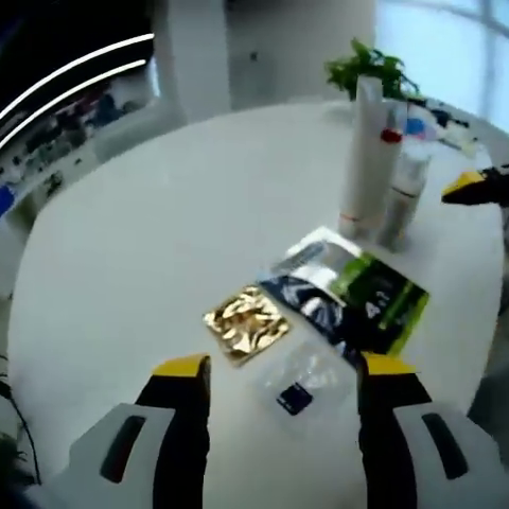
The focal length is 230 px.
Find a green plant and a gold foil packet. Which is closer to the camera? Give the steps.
Green plant: pixel (337, 79), depth: about 68.3 cm
Gold foil packet: pixel (248, 322), depth: about 20.2 cm
Compare the depths: 20.2 < 68.3
Answer: gold foil packet
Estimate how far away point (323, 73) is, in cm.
169.4
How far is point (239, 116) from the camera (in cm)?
85.4
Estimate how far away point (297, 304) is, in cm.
20.9
